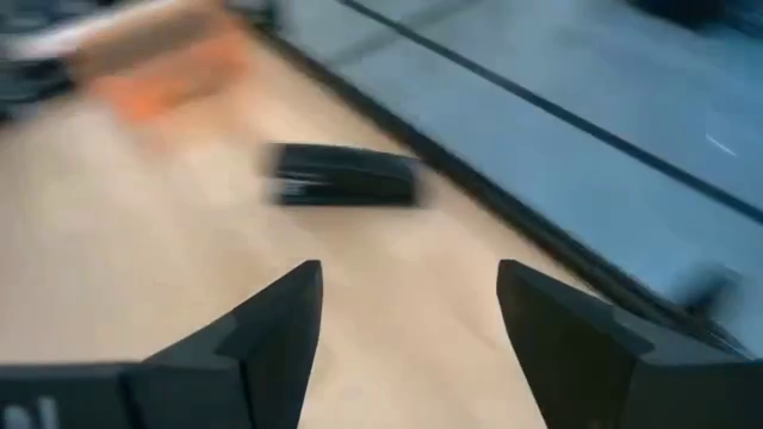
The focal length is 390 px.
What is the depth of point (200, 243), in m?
0.353
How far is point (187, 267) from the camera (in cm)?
34.0
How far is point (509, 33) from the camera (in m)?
2.039
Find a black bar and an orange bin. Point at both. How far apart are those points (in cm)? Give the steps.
Black bar: pixel (342, 175), depth ≈ 36.3 cm
Orange bin: pixel (167, 72), depth ≈ 49.7 cm
Gap across the image ≈ 28.2 cm
Depth gap = 49.7 − 36.3 = 13.4 cm
Distance = √(gap across the image² + depth gap²) = √(28.2² + 13.4²) = 31.2 cm
